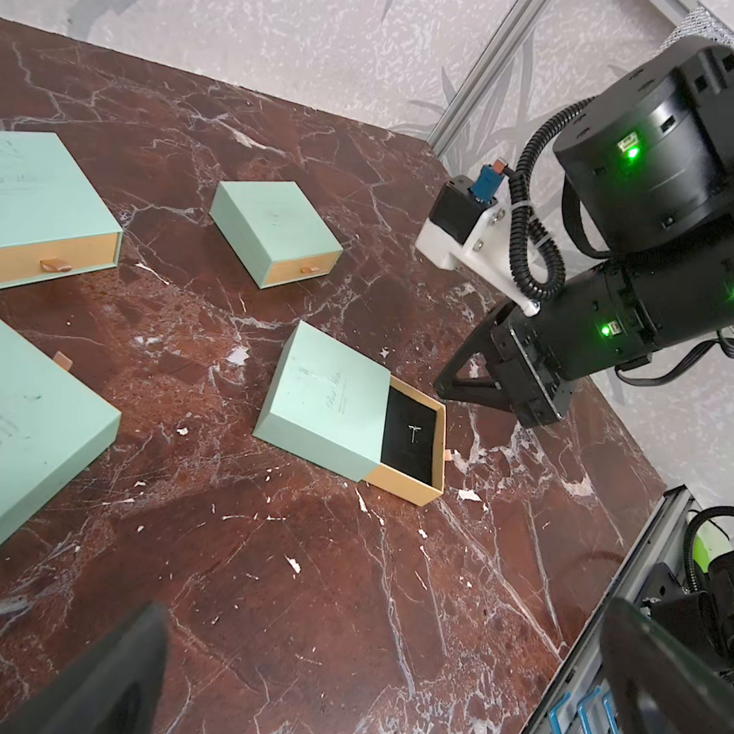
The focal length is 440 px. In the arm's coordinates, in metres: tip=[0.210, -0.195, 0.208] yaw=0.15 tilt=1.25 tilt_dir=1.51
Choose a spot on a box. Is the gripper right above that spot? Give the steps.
Box: pixel (340, 412)
Where the gripper would land: (173, 714)
Offset right in the image ≈ 0.061 m
Offset up in the image ≈ 0.177 m
Image right, in the arm's axes = (cos(yaw), sin(yaw)) = (cos(0.15), sin(0.15)) = (0.989, 0.149)
Image up, in the arm's axes = (-sin(yaw), cos(yaw)) = (-0.149, 0.989)
Move = offset right · image right + offset up · image up = 0.061 · (0.989, 0.149) + 0.177 · (-0.149, 0.989) = (0.034, 0.184) m
New position = tip + move = (0.210, -0.195) + (0.034, 0.184) = (0.244, -0.011) m
Distance to move = √(0.034² + 0.184²) = 0.187 m
Lined up (within 0.02 m)? 0.187 ≥ 0.02, so no
